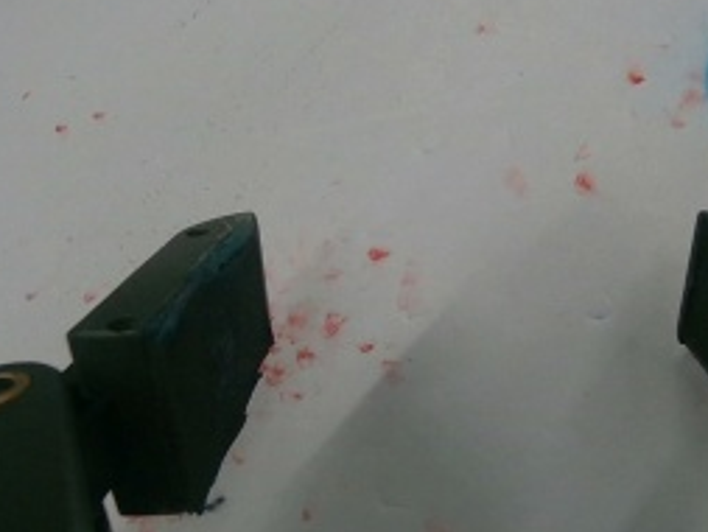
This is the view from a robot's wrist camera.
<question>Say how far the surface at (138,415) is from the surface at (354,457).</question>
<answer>47 mm.</answer>
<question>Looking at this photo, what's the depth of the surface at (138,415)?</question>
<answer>78 mm.</answer>
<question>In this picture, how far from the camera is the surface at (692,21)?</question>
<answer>130 mm.</answer>
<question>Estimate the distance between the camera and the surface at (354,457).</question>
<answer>113 mm.</answer>
